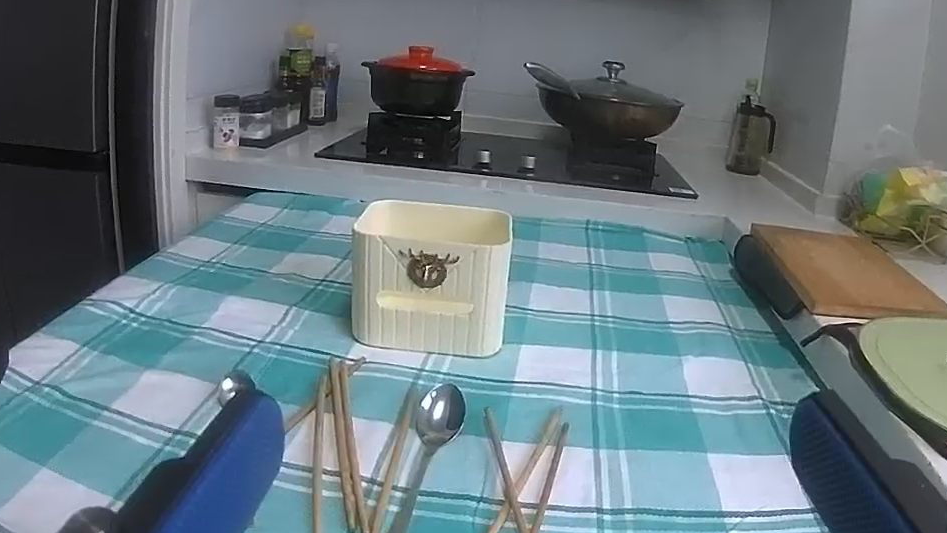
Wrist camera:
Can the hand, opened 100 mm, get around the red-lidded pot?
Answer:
Nope.
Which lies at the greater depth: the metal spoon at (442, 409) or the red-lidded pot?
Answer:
The red-lidded pot.
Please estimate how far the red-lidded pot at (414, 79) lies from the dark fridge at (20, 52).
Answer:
About 935 mm.
